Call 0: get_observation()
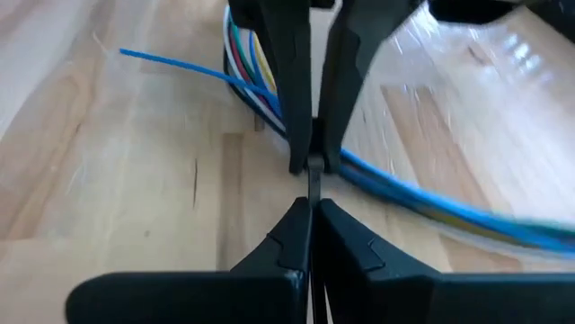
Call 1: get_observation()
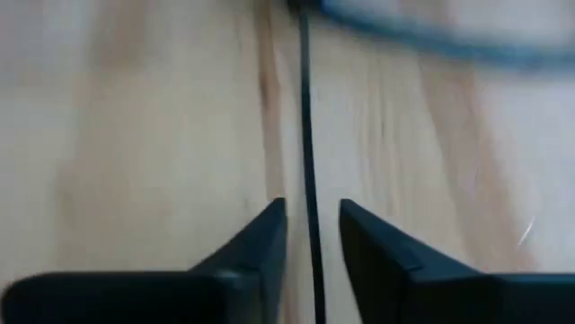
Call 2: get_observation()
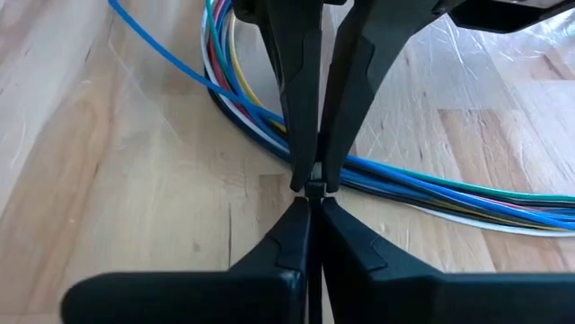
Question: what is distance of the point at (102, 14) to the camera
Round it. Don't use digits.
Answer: six inches

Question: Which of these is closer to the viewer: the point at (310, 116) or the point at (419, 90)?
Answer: the point at (310, 116)

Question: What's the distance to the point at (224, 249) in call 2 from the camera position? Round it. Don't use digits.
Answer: four inches

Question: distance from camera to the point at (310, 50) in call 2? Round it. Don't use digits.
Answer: three inches

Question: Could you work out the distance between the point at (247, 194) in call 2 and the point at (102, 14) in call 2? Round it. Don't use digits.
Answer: five inches

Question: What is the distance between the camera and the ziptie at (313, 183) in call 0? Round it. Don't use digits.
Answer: five inches

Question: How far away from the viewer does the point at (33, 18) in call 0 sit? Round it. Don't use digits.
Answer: seven inches

